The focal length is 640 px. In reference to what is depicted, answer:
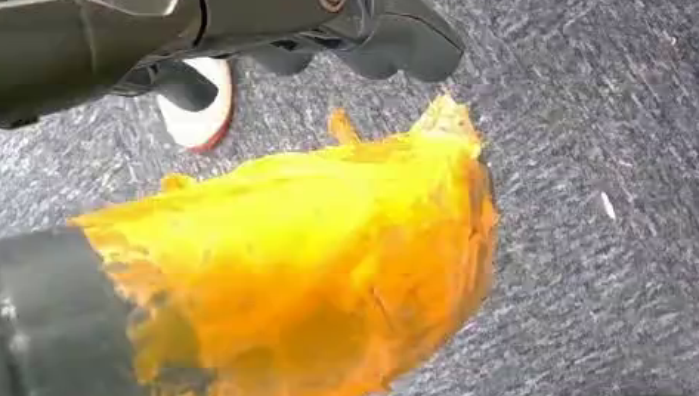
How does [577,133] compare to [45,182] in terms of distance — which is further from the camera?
[45,182]

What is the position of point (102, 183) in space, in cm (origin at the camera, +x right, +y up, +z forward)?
(-35.2, 2.0, 87.9)

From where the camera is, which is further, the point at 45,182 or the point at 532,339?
the point at 45,182

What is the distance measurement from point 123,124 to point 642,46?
2.127 feet

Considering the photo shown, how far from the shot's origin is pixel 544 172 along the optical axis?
0.643 metres

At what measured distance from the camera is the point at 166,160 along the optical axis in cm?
84.0

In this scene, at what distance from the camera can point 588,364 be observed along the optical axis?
600 mm

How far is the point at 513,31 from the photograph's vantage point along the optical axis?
26.65 inches

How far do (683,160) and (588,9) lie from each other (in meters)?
0.174

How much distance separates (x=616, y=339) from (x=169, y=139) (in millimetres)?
586

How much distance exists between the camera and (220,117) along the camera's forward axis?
79.6cm

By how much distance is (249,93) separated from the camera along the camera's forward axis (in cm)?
79.7

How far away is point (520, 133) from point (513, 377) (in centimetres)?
24.3

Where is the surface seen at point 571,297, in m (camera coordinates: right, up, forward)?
(0.209, -0.096, 0.615)

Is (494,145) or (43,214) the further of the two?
(43,214)

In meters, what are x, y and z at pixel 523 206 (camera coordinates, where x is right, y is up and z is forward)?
(0.172, -0.009, 0.646)

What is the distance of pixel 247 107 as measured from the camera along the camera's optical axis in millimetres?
794

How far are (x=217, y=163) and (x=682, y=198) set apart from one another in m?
0.513

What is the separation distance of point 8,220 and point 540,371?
803mm

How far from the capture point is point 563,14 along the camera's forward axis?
0.659 meters

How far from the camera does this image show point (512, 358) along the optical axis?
0.629 m
